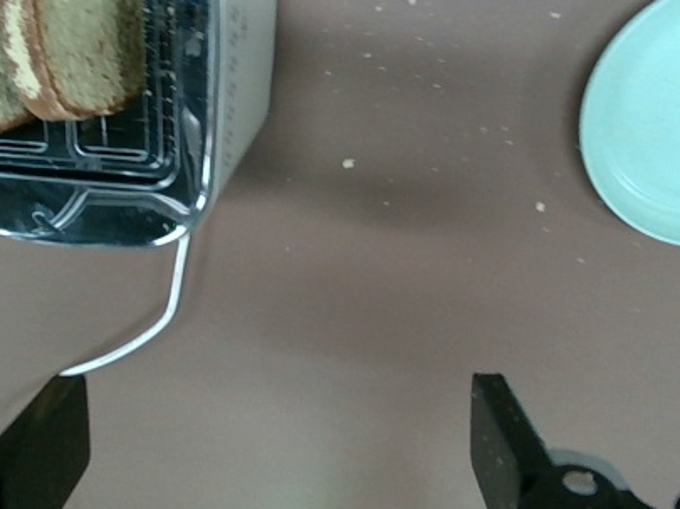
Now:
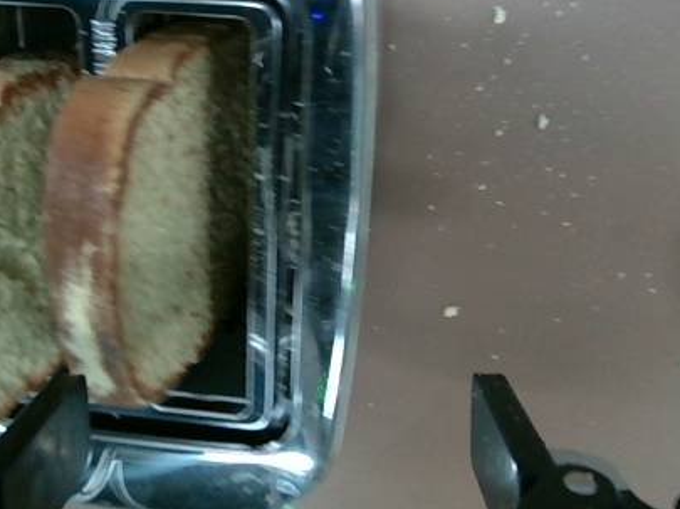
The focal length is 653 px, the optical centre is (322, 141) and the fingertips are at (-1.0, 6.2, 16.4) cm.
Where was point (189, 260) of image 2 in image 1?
[100, 33]
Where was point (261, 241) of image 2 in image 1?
[148, 17]
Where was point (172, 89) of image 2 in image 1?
out of view
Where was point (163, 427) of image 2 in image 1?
[91, 174]
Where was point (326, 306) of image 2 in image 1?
[195, 65]
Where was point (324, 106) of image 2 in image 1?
out of view
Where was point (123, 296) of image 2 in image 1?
[42, 18]
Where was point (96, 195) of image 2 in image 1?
out of view
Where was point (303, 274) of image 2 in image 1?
[178, 42]
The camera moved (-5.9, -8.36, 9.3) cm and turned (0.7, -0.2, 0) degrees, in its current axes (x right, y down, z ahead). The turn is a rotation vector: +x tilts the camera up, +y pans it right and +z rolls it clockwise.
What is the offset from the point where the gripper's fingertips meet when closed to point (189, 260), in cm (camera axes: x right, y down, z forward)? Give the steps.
Same point in image 1: (100, 33)
Lens distortion: small
With the camera's turn undone = (100, 33) rotated by (-0.7, 0.2, 0) degrees = (103, 41)
Shift in y = 41 - 260 = -219 px
Pixels from centre = 41 - 141 = -100 px
Depth = (focal length * move down - pixels from centre * move ahead) / shift = (653 * (-8.36) - (-100) * 9.3) / (-219) = (-5459.08 - (-930)) / (-219) = -4529.08 / (-219) = 20.7 cm
Right of the camera = (x - centre x) * depth / focal length = (189 - 322) * 20.7 / 653 = -4.2 cm
Down from the camera = (y - centre y) * depth / focal length = (260 - 141) * 20.7 / 653 = 3.8 cm
Offset = (right, down, depth) - fingertips = (-4.2, 3.8, 20.7) - (-1.0, 6.2, 16.4) = (-3.2, -2.4, 4.3) cm
Is that point where the fingertips would close? no
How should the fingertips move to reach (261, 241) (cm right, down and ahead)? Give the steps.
Same point in image 1: (148, 17)
Lens distortion: small
With the camera's turn undone = (148, 17) rotated by (-0.7, 0.2, 0) degrees = (151, 25)
Shift in y = 25 - 241 = -216 px
Pixels from centre = 25 - 141 = -116 px
Depth = (focal length * move down - pixels from centre * move ahead) / shift = (653 * (-8.36) - (-116) * 9.3) / (-216) = (-5459.08 - (-1078.8)) / (-216) = -4380.28 / (-216) = 20.3 cm
Right of the camera = (x - centre x) * depth / focal length = (261 - 322) * 20.3 / 653 = -1.9 cm
Down from the camera = (y - centre y) * depth / focal length = (241 - 141) * 20.3 / 653 = 3.1 cm
Offset = (right, down, depth) - fingertips = (-1.9, 3.1, 20.3) - (-1.0, 6.2, 16.4) = (-0.9, -3.1, 3.9) cm
Is that point where the fingertips would close? no
